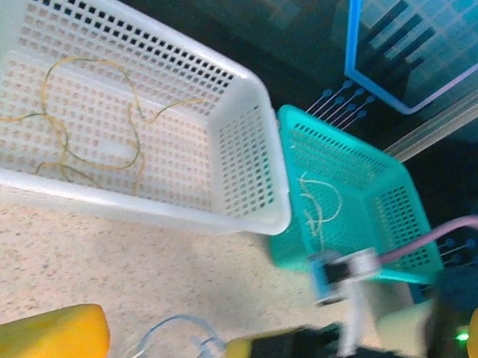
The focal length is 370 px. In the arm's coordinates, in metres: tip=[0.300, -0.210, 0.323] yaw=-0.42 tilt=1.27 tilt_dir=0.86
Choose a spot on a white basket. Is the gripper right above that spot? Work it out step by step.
White basket: at (213, 179)
Where the gripper would land: below the image
Gap right in the image ≈ 0.119 m
Gap up in the image ≈ 0.312 m
Image right, in the arm's axes = (cos(yaw), sin(yaw)) = (cos(-0.42), sin(-0.42)) = (0.913, -0.408)
Image up, in the arm's axes = (-sin(yaw), cos(yaw)) = (0.408, 0.913)
Move = gap right × image right + gap up × image up = 0.119 × (0.913, -0.408) + 0.312 × (0.408, 0.913) = (0.236, 0.236) m
New position = tip + move = (0.300, -0.210) + (0.236, 0.236) = (0.536, 0.026) m
Distance to move = √(0.236² + 0.236²) = 0.334 m
Lined up (within 0.02 m)? 0.334 ≥ 0.02, so no
